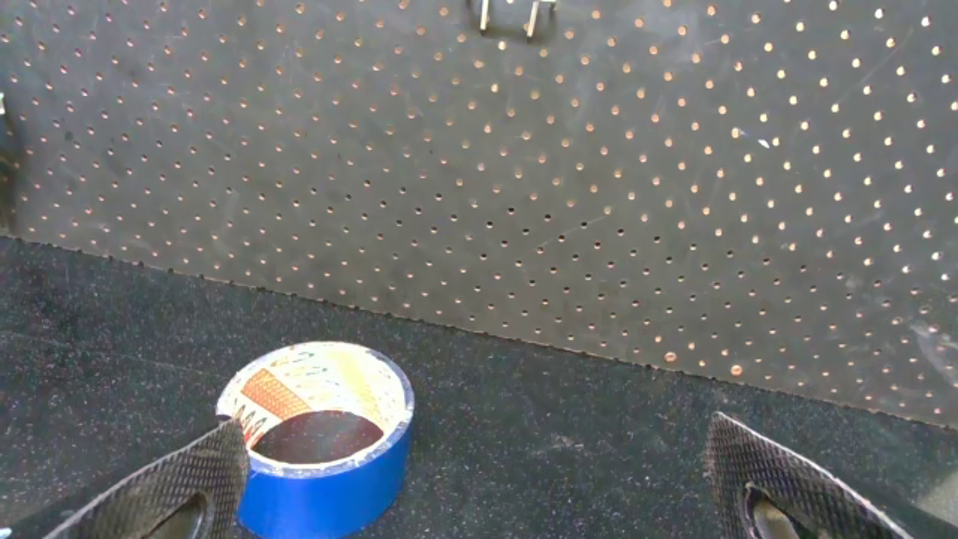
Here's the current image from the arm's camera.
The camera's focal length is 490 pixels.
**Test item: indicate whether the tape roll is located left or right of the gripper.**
left

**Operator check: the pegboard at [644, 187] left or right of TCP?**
right

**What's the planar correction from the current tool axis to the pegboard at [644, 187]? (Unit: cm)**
10.7cm right / 2.9cm down

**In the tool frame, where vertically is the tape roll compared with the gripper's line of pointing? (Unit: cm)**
11.4cm down

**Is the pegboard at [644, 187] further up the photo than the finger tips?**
yes

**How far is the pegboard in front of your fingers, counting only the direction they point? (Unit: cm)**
about 24.1cm

